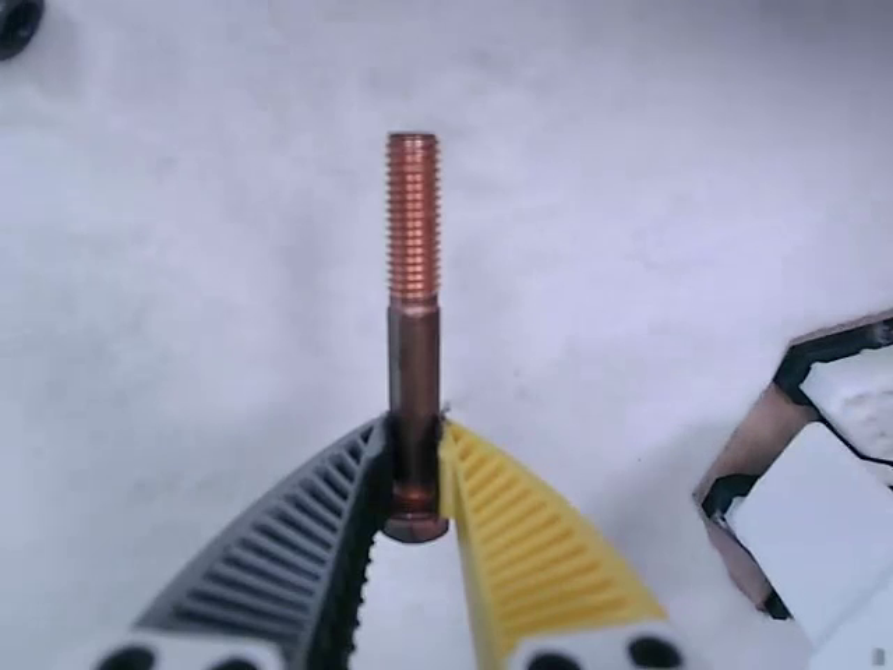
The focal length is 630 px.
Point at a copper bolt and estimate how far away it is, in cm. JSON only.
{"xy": [413, 306], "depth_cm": 11.5}
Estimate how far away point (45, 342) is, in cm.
18.5
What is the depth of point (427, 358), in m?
0.119
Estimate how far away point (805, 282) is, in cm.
18.8
